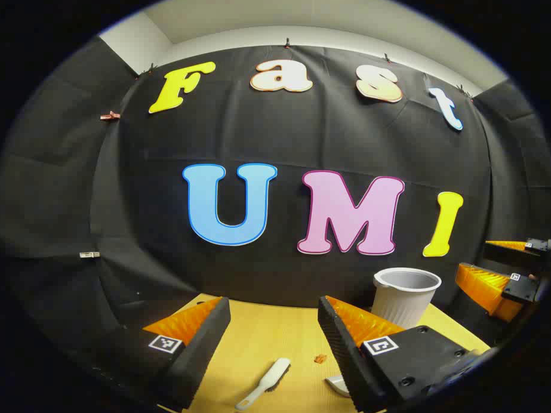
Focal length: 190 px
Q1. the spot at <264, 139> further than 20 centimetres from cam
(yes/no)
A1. Yes.

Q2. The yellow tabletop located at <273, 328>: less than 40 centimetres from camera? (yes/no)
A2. No.

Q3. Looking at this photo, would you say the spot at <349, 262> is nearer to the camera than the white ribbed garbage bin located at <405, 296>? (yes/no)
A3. No.

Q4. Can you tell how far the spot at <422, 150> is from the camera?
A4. 48.1 centimetres.

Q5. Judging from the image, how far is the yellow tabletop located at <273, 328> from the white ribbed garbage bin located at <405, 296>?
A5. The distance is about 45.8 centimetres.

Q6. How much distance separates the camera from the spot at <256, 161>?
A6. Roughly 56.9 centimetres.

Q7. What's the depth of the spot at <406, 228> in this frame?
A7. 53.1 centimetres.

